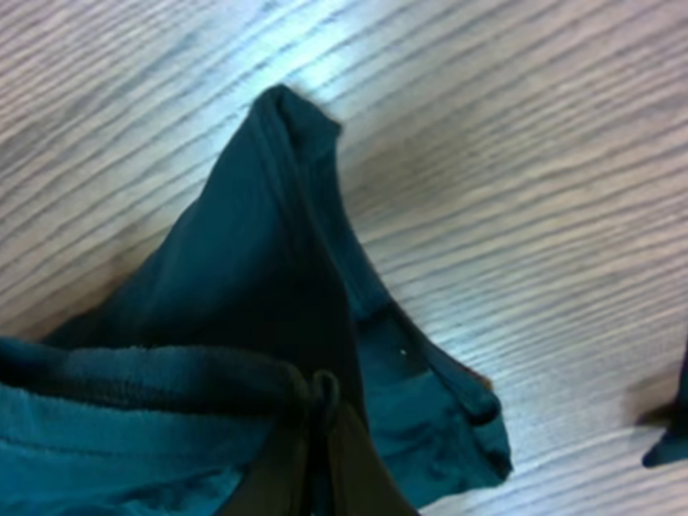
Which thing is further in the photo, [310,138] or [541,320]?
[541,320]

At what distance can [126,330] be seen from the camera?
0.23m

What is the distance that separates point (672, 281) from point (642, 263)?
0.02 meters

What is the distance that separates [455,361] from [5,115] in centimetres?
26.0

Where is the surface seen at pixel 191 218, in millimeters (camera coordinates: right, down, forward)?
(-75, -19, 224)

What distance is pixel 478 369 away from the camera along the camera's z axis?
0.26 meters

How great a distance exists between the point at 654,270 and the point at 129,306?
26.6cm

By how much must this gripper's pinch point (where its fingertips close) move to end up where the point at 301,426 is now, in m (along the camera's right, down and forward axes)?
(-0.001, -0.006, -0.016)

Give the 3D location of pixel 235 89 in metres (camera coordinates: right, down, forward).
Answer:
(-0.050, -0.077, 0.210)

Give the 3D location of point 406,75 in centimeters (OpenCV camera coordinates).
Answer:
(2.8, -8.2, 20.9)

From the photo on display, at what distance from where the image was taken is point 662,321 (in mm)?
247

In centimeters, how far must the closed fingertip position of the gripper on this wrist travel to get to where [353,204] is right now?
14.7

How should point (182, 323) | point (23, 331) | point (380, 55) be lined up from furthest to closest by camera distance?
point (23, 331) → point (182, 323) → point (380, 55)

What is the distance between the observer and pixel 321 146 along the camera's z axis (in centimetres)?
21.6

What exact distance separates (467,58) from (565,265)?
112mm

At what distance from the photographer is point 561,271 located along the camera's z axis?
0.783ft

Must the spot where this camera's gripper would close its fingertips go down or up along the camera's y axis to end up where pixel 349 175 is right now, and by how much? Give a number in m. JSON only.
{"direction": "up", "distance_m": 0.074}

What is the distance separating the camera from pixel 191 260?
225 mm

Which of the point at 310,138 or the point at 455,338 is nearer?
the point at 310,138

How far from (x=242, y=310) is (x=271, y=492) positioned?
17.4 cm

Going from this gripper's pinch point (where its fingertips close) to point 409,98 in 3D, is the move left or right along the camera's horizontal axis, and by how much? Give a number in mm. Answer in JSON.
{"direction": "right", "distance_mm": 35}

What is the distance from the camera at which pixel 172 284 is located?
227 millimetres

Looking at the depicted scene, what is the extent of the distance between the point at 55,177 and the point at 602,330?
11.46 inches

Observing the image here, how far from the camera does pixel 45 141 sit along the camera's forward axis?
21.8cm

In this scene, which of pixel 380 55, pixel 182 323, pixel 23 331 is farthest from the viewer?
pixel 23 331

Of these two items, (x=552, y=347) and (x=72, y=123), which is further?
(x=552, y=347)

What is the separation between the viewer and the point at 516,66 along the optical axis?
0.21 m
